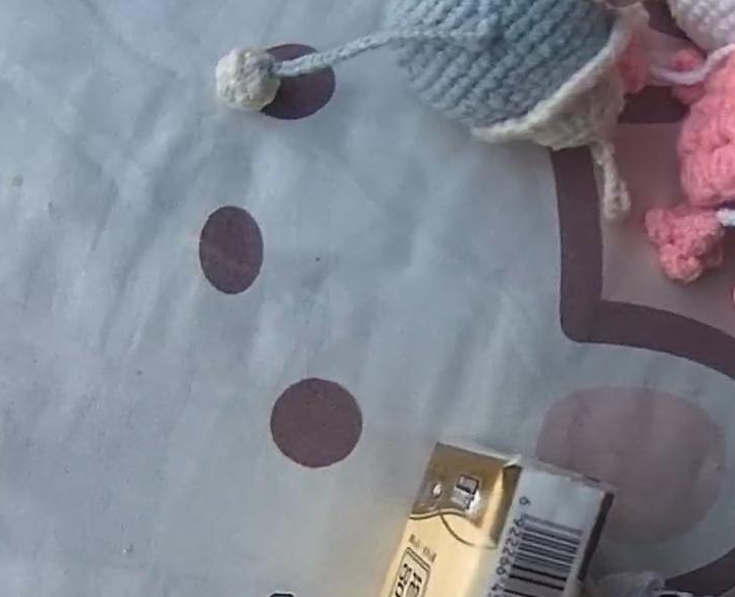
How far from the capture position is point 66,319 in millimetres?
166

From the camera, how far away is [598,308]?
0.193 metres

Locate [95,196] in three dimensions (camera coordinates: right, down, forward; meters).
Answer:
(-0.064, -0.025, 0.169)

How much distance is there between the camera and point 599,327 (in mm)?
192

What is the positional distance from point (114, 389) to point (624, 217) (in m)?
0.135

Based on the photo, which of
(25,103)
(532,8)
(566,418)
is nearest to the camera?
(532,8)

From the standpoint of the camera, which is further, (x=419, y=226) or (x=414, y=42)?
(x=419, y=226)

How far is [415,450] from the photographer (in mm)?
179

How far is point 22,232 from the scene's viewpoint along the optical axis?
165mm

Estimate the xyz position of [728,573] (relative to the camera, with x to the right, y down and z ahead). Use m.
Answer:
(0.106, 0.079, 0.195)

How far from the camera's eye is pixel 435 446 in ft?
0.584

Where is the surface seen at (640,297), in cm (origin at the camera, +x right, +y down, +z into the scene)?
(7.3, -0.1, 19.6)

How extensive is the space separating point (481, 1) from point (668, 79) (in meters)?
0.079

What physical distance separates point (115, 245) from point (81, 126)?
0.031 m

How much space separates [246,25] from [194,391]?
9.0 cm

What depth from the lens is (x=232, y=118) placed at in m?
0.177

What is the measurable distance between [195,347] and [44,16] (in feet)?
0.307

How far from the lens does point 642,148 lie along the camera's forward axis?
19.9 centimetres

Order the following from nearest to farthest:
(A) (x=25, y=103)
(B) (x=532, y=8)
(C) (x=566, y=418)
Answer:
(B) (x=532, y=8) → (A) (x=25, y=103) → (C) (x=566, y=418)

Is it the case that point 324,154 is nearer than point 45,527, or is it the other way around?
point 45,527

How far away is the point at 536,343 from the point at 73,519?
0.395 ft

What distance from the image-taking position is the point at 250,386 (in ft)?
0.566
